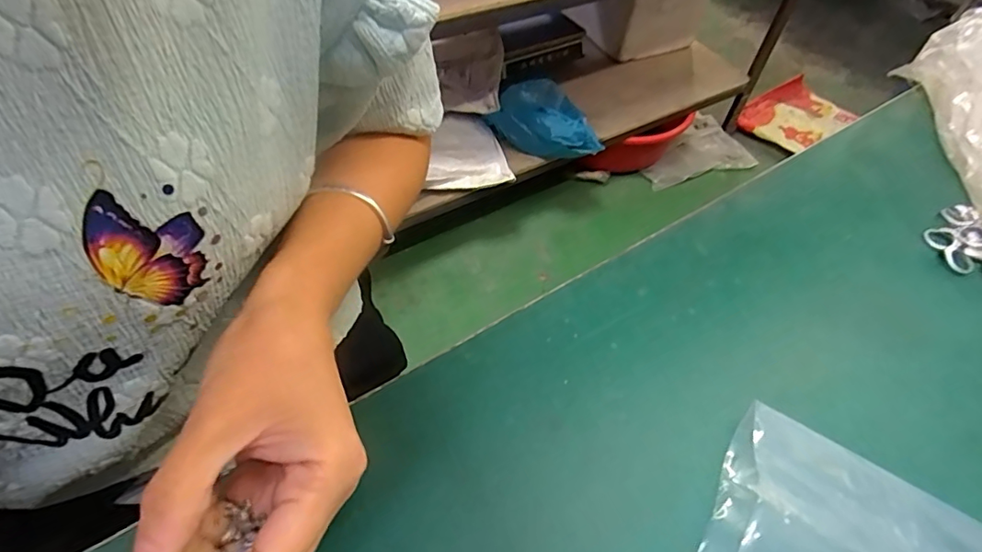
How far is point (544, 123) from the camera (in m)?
1.16
